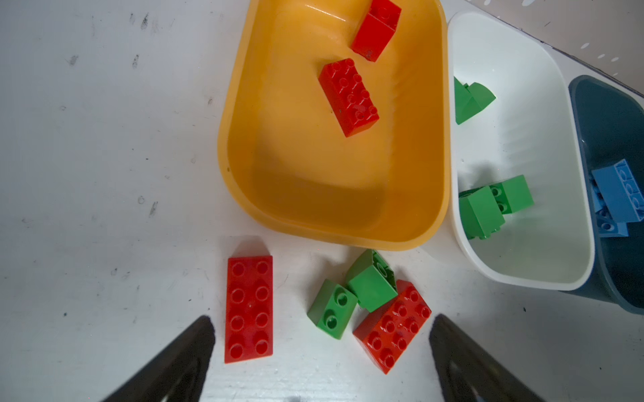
**Question:** How far does the yellow-orange container at (x=359, y=190) sit to either side of the jaws?
**Answer:** Just about 3.9 centimeters right.

**Question:** How far does the small green lego at (x=481, y=216) sit to either side of the jaws?
**Answer:** Just about 15.6 centimeters right.

**Question:** How far does the green cube at (x=370, y=275) sit to either side of the jaws?
**Answer:** Just about 4.1 centimeters right.

**Question:** how far till the fingertips are even with the green cube at (x=370, y=275)
**Answer:** Around 7.3 centimeters forward.

**Question:** remaining gripper advance to the small green lego at (x=481, y=216)?
**Answer:** 12.1 centimeters.

**Question:** How far forward of the tool tip is the yellow-orange container at (x=359, y=190), along the tool axis?
**Answer:** It's 13.6 centimeters.

